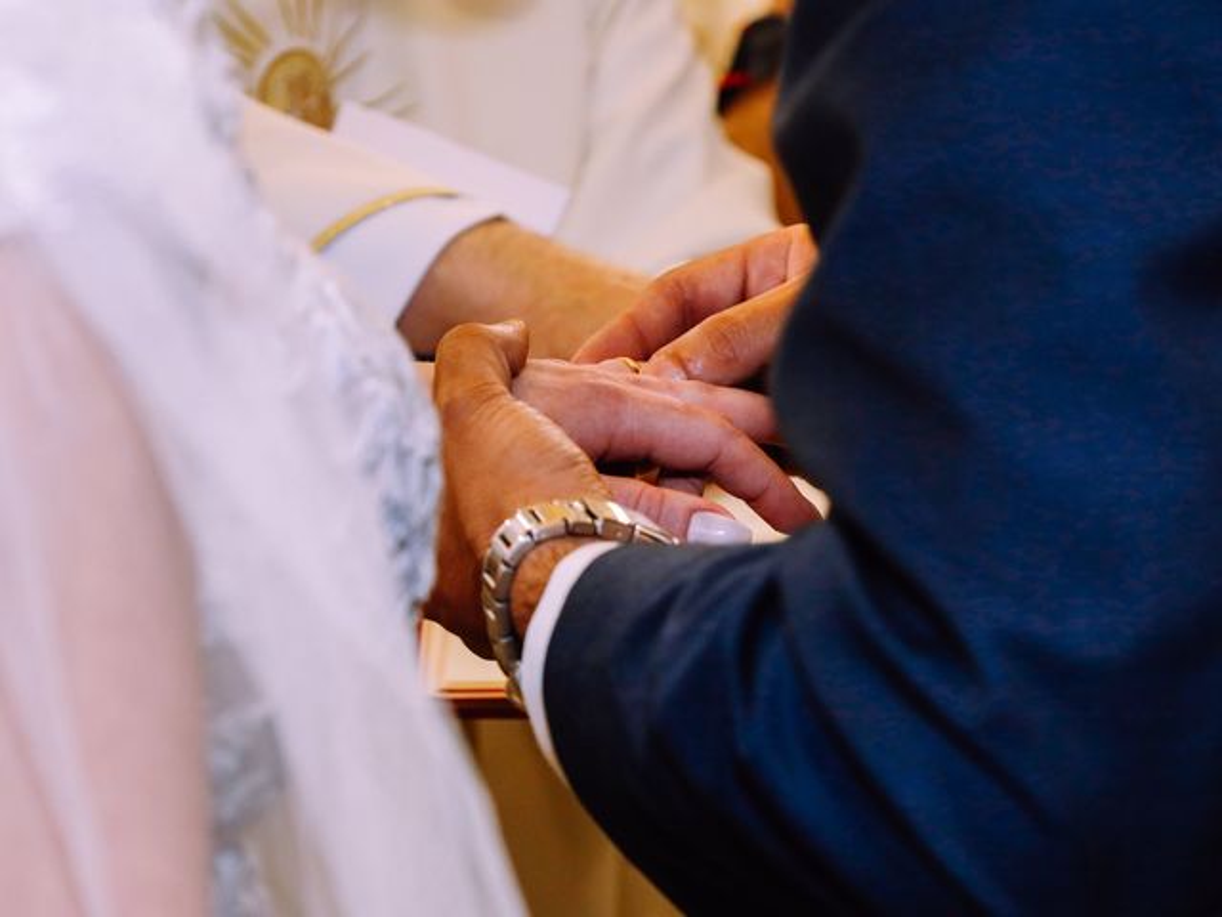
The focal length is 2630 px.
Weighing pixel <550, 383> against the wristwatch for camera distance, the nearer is the wristwatch.
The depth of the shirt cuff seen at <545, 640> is one hundred eight centimetres.
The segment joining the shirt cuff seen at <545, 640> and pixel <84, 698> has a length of thirty-two centimetres.
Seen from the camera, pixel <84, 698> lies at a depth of seventy-eight centimetres.
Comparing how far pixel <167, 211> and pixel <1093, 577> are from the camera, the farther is pixel <1093, 577>.
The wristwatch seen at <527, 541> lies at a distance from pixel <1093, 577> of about twenty-seven centimetres.
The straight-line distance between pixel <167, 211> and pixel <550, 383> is forty-nine centimetres.
